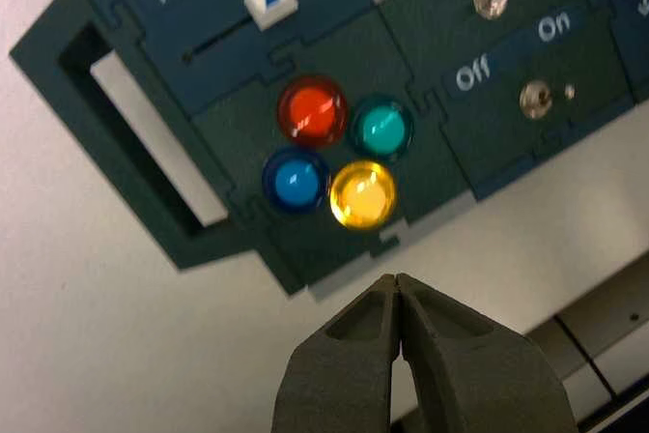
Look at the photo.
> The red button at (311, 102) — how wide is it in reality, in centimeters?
3.1 centimeters
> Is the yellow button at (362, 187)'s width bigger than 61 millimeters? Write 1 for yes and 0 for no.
0
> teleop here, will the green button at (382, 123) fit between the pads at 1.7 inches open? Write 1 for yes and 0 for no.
1
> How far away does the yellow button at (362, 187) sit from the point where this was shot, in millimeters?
201 millimeters
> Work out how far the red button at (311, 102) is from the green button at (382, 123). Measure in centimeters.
3.3 centimeters
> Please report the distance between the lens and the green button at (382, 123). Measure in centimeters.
19.2 centimeters
